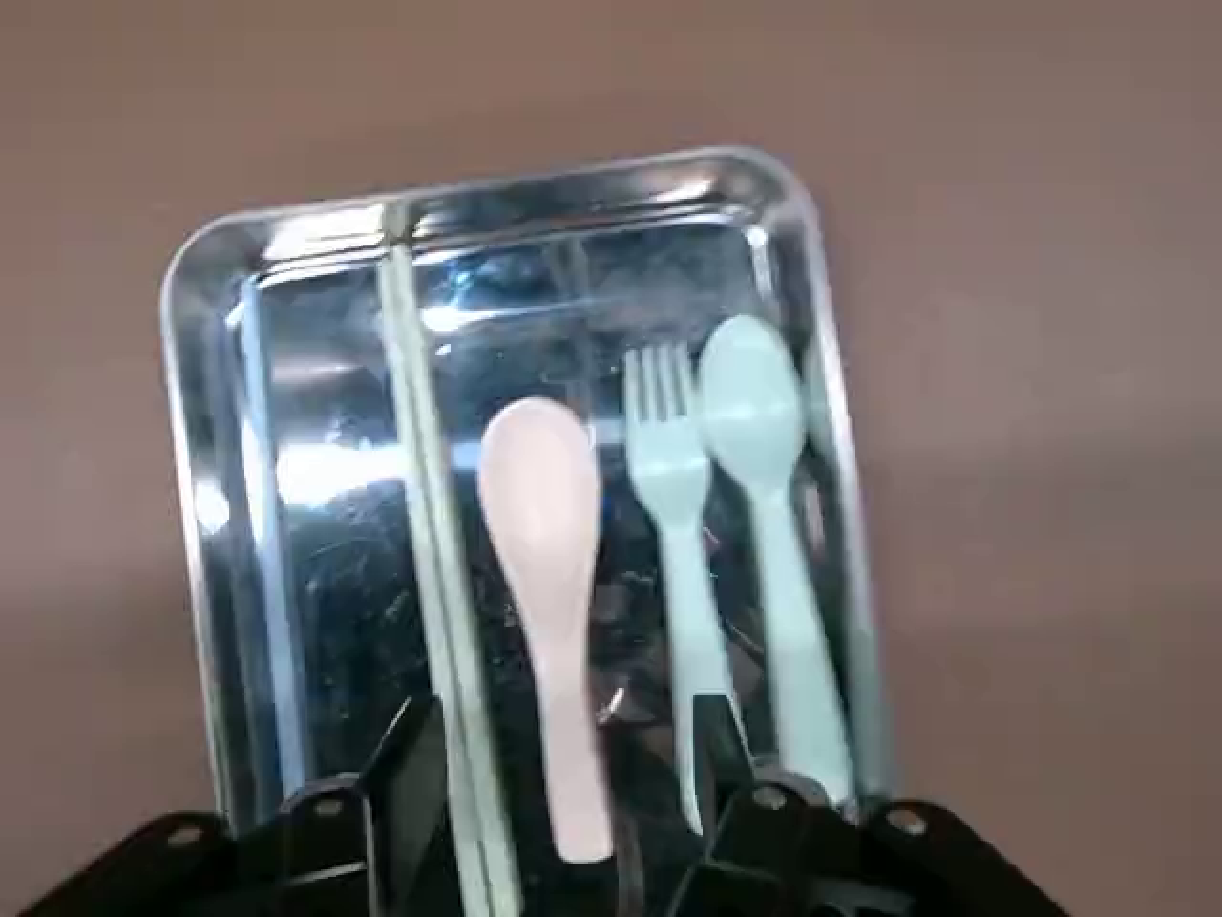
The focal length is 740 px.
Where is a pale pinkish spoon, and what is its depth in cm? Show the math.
Pixel: (545, 518)
Edges: (536, 398), (550, 818)
Size in the image = sqrt((550 - 536)**2 + (818 - 398)**2) = 420 px
True size ~ 13.9 cm
Distance = focal length * true size / size in the image = 740 * 13.9 / 420 = 24.5 cm
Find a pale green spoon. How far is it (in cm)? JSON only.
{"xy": [755, 409], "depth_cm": 23.8}
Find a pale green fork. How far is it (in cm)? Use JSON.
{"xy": [669, 461], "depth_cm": 24.1}
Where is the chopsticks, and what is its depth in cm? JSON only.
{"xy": [430, 575], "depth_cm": 24.7}
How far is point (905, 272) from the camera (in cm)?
25.0
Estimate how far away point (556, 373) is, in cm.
25.1
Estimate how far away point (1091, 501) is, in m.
0.24
